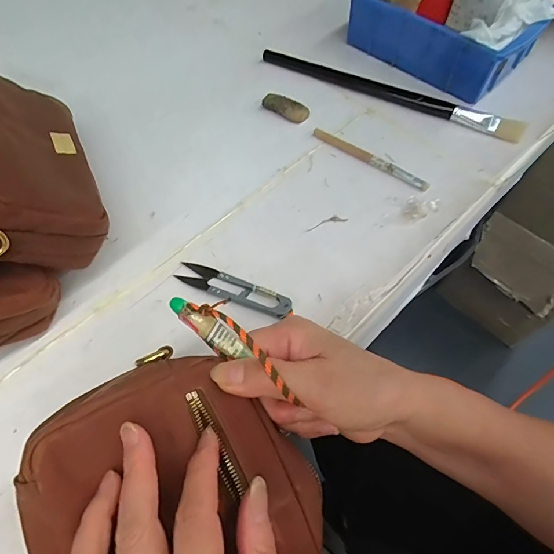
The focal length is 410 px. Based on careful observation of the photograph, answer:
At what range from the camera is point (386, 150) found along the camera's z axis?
424 mm

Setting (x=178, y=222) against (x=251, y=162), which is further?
(x=251, y=162)

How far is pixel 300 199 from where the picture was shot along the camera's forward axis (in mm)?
392

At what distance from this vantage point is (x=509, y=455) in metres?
0.26

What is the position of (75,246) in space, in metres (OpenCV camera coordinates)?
(-0.147, -0.022, 0.299)

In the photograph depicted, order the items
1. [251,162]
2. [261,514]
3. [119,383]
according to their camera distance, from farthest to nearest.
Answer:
[251,162], [119,383], [261,514]

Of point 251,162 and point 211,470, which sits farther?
point 251,162

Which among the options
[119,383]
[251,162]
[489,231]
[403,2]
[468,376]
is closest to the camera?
[119,383]

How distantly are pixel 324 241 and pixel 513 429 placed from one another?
0.645 feet

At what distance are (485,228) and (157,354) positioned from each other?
2.746 ft

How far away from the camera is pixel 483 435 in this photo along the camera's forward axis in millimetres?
255

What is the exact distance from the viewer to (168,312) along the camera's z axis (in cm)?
33.2

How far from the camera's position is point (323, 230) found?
36.9cm

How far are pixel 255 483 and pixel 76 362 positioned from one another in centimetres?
17.5

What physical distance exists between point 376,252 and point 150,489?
9.71 inches

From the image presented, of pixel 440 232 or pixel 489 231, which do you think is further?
pixel 489 231

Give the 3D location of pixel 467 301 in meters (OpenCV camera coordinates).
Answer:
(0.503, 0.065, 1.080)

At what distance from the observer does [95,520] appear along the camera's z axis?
189mm

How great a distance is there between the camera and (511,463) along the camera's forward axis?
0.852 ft

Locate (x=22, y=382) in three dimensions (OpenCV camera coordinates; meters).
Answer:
(-0.185, 0.077, 0.298)

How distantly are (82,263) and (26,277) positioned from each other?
39 millimetres

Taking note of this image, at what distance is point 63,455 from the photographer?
0.20 meters

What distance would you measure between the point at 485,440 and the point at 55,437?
246mm
